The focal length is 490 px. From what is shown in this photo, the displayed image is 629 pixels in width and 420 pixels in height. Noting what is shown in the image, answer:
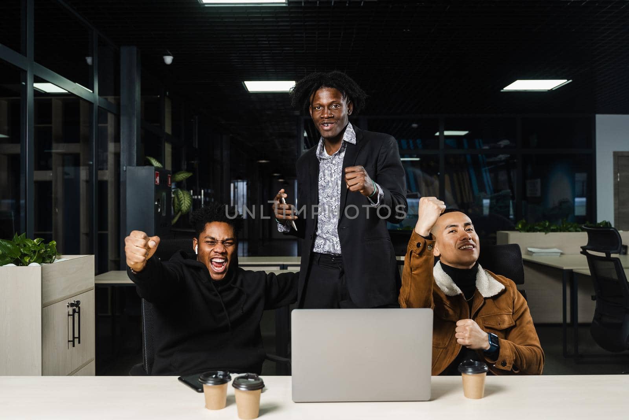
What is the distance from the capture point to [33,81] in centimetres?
355

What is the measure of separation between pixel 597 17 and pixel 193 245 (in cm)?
433

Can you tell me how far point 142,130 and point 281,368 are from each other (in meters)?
3.48

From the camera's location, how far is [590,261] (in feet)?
12.4

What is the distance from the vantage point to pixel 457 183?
8742 mm

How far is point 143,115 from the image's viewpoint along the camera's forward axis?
5.61 metres

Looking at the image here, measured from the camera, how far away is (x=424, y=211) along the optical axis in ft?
4.83

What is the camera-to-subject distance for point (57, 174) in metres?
4.32

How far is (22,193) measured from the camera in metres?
3.52

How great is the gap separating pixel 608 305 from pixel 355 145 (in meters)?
2.63

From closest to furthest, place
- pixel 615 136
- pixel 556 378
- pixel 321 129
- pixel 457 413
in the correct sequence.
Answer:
pixel 457 413, pixel 556 378, pixel 321 129, pixel 615 136

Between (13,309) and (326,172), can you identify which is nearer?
(326,172)

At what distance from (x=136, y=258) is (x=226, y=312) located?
1.69ft

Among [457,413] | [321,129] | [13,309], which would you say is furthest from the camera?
[13,309]

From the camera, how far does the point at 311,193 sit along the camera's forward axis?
6.90ft

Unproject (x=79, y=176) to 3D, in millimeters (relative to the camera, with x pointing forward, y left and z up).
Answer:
(4805, 2319, 334)

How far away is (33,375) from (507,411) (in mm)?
2451

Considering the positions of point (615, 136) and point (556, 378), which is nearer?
point (556, 378)

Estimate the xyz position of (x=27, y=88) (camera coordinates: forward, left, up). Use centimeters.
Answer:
(351, 207, 87)

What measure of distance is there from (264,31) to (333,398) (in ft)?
13.9

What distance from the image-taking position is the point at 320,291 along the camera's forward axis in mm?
2008

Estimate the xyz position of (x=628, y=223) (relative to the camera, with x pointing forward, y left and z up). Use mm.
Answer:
(8656, -5575, -245)

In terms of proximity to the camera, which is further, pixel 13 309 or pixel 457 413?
pixel 13 309
